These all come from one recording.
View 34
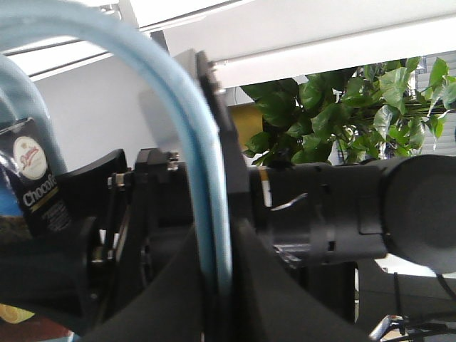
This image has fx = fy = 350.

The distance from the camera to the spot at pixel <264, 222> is 18.8 centimeters.
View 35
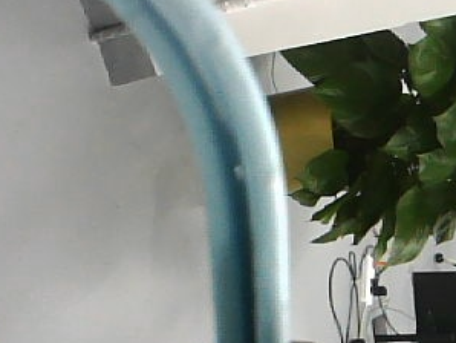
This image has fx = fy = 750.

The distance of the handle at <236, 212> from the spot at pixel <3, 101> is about 122.8 centimeters.
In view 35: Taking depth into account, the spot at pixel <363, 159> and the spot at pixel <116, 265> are 56.8 centimeters apart.
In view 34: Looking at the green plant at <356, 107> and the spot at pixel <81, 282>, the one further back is the green plant at <356, 107>.
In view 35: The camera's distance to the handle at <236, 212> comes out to 8.9 centimeters.
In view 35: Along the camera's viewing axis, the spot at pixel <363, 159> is 162.3 centimeters out.
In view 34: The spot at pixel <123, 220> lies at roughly 17.5 centimeters from the camera.
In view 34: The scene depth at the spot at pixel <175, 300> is 7.2 centimeters.
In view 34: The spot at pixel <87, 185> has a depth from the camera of 22.0 centimeters.
